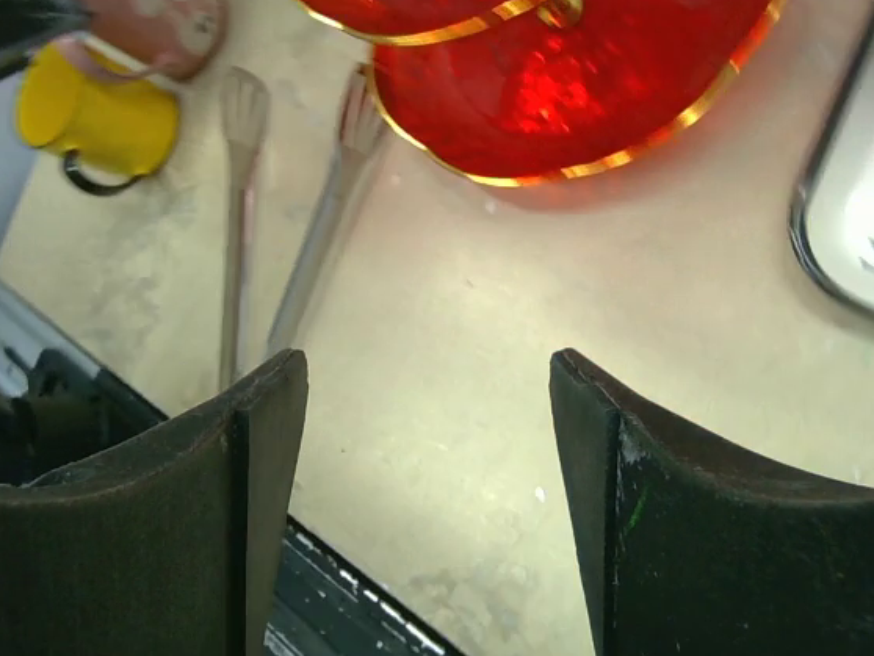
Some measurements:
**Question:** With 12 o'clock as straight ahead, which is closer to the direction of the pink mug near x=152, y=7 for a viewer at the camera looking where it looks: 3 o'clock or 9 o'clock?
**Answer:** 9 o'clock

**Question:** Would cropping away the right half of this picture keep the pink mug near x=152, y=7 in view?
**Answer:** yes

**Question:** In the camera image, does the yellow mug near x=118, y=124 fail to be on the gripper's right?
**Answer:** yes

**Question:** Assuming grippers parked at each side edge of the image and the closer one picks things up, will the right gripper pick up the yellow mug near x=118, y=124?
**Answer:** no

